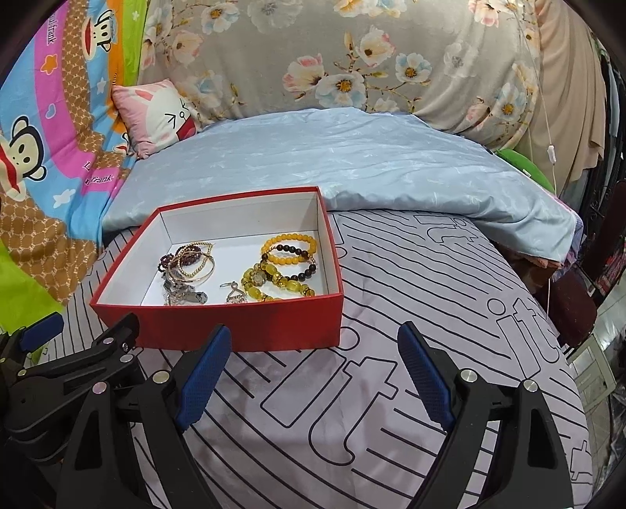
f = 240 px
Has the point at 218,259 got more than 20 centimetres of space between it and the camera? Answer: Yes.
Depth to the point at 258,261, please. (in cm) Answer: Approx. 28.2 centimetres.
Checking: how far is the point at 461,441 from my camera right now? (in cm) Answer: Approx. 4.2 centimetres.
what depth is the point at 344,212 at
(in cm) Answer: Approx. 35.9 centimetres.
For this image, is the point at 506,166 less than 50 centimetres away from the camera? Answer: No.
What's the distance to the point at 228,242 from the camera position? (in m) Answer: Approx. 0.314 metres.
